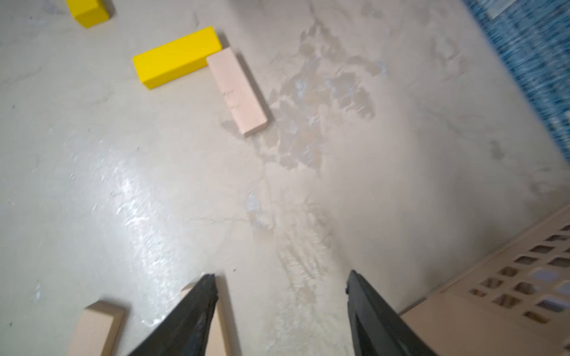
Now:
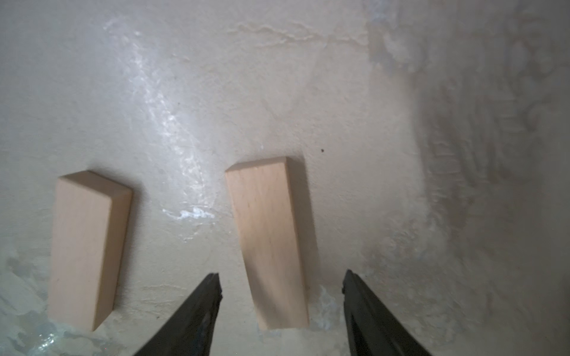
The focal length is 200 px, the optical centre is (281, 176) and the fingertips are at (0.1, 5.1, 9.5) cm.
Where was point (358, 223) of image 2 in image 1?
[259, 310]
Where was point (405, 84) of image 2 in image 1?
[268, 234]
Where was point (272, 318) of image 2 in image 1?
out of view
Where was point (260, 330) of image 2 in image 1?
out of view
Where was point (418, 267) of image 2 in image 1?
[299, 334]
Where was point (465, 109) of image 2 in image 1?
[297, 241]
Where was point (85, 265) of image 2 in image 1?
out of view
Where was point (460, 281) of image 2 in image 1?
[326, 339]
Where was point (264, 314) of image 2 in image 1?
out of view
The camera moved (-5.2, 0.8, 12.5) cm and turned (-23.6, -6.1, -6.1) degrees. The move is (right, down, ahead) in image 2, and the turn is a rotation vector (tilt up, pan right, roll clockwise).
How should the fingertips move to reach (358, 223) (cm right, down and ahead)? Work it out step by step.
Same point in image 1: (259, 310)
Lens distortion: small
With the camera's turn undone = (259, 310) rotated by (23.6, 6.1, 6.1) degrees = (274, 210)
Parallax in x = 274 - 358 = -84 px
Pixels from centre = 274 - 281 = -7 px
Depth = (focal length * move right - pixels from centre * move ahead) / parallax = (200 * (-5.2) - (-7) * 12.5) / (-84) = (-1040 - (-87.5)) / (-84) = -952.5 / (-84) = 11.3 cm
Right of the camera: about 4.3 cm
Down from the camera: about 2.5 cm
From the fingertips = (right, down, depth) - fingertips = (4.3, 2.5, 11.3) - (0.1, 5.1, 9.5) = (4.2, -2.6, 1.8) cm
Is that point where the fingertips would close? no
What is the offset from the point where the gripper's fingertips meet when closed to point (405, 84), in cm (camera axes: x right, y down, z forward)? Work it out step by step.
Same point in image 1: (268, 234)
Lens distortion: small
With the camera's turn undone = (268, 234) rotated by (23.6, 6.1, 6.1) degrees = (288, 149)
Parallax in x = 288 - 405 = -117 px
Pixels from centre = 288 - 281 = 7 px
Depth = (focal length * move right - pixels from centre * move ahead) / parallax = (200 * (-5.2) - 7 * 12.5) / (-117) = (-1040 - 87.5) / (-117) = -1127.5 / (-117) = 9.6 cm
Right of the camera: about 6.0 cm
Down from the camera: about -4.1 cm
From the fingertips = (right, down, depth) - fingertips = (6.0, -4.1, 9.6) - (0.1, 5.1, 9.5) = (5.9, -9.2, 0.1) cm
Is that point where the fingertips would close? no
